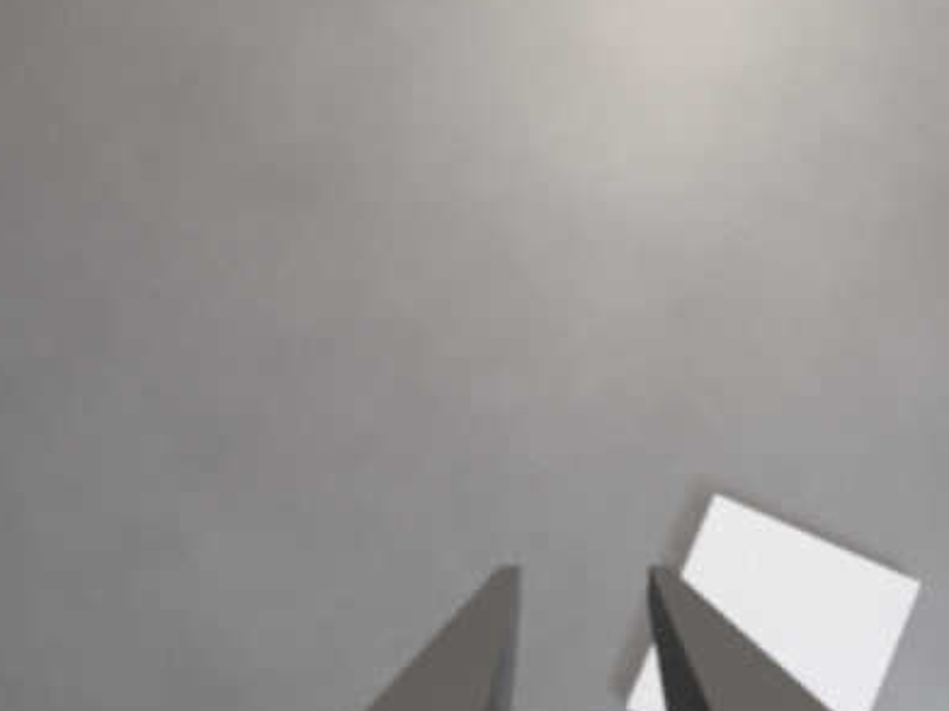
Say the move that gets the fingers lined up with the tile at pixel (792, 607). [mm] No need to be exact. 80mm to the right, 52mm down
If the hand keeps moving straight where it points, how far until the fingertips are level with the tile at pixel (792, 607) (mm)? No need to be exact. 71mm
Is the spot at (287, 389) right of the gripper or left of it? Left
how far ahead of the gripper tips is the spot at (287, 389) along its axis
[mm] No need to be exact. 92mm
